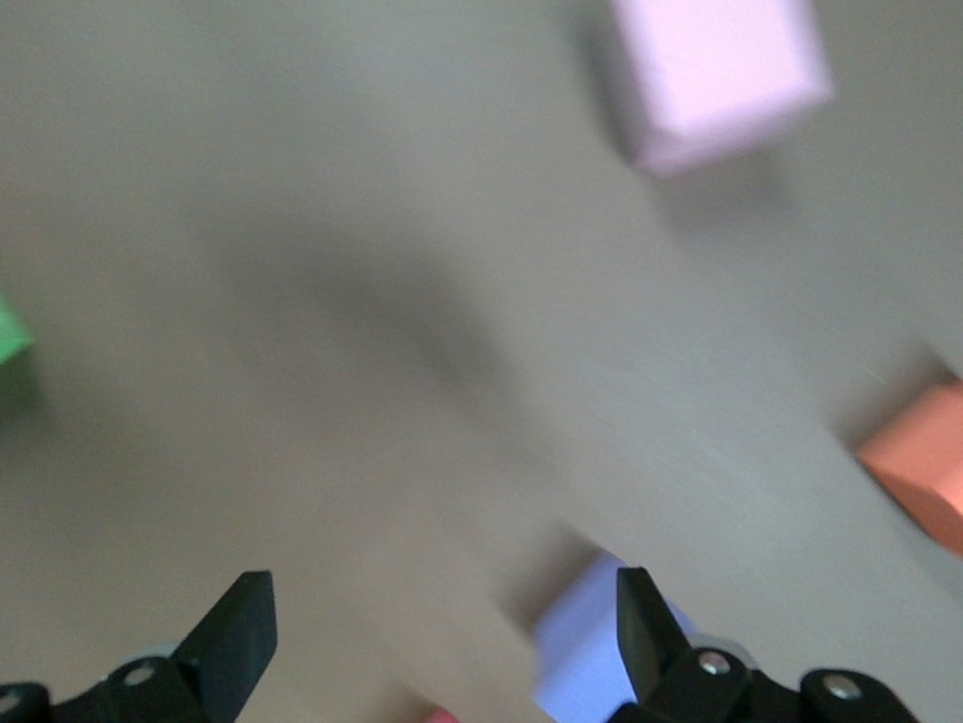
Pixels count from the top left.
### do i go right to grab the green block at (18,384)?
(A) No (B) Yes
(A)

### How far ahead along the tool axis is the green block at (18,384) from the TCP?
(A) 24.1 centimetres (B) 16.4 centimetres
(B)

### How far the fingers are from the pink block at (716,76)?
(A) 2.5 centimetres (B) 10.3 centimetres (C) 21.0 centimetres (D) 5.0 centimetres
(C)

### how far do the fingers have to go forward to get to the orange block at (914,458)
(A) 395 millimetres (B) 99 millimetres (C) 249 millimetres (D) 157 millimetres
(B)

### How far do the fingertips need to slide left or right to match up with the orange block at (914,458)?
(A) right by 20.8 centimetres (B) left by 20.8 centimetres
(A)

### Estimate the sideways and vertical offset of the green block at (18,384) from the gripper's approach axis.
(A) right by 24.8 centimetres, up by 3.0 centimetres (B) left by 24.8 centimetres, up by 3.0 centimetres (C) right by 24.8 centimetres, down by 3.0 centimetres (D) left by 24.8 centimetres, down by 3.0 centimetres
(B)

